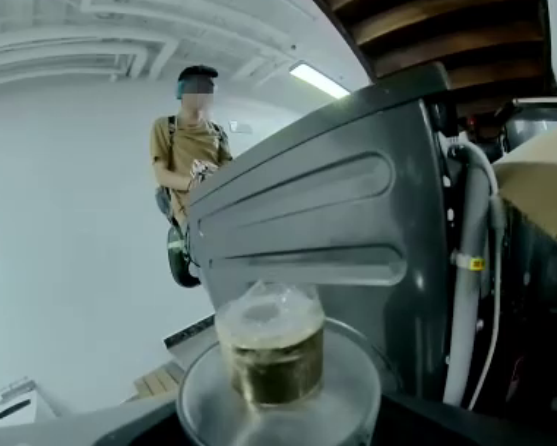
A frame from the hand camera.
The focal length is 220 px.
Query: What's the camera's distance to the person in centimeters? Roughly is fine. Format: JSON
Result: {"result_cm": 107}
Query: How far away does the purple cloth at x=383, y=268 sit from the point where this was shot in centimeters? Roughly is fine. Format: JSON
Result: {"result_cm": null}
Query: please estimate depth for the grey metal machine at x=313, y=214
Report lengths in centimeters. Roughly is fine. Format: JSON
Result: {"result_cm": 28}
